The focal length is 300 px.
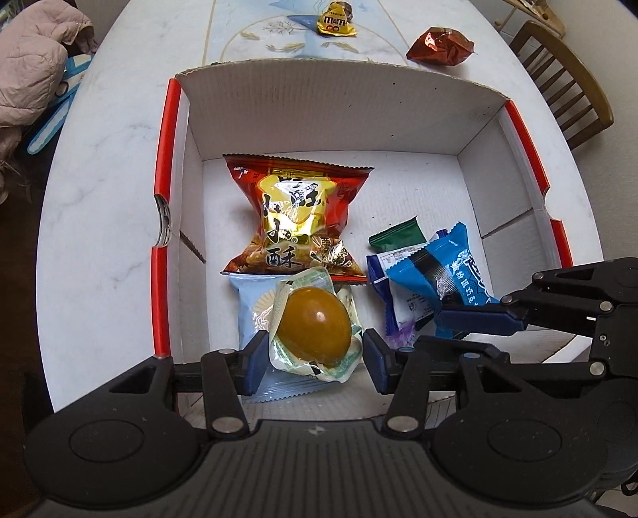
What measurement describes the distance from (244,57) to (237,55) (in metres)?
0.010

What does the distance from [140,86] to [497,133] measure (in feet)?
1.313

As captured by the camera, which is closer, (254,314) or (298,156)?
(254,314)

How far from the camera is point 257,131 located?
23.0 centimetres

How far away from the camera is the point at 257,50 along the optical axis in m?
0.302

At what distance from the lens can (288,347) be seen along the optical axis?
5.93 inches

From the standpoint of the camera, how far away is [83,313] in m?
0.207

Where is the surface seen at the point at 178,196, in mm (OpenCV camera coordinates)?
(-78, -40, 154)

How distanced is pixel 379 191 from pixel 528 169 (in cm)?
14.2

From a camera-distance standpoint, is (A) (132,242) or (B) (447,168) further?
(B) (447,168)

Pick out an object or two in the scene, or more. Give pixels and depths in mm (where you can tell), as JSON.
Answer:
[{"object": "red-gold snack bag", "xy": [295, 215], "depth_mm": 189}, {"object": "wooden chair", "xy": [580, 78]}, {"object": "white cardboard box", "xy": [319, 116], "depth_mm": 224}, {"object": "red-brown foil snack", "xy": [440, 46], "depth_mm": 298}, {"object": "marble-patterned table", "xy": [99, 179], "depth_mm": 237}, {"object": "pale packet", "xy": [251, 311], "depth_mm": 184}]

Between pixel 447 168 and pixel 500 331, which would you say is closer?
pixel 500 331

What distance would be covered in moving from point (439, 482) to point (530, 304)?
0.133 meters

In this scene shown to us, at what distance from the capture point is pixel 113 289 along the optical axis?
218 mm

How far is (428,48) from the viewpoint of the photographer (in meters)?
0.310

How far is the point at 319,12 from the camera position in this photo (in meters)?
0.342

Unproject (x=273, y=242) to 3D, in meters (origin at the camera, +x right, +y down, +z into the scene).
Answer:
(-0.027, -0.015, 0.188)

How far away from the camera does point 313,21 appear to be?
33.2 cm
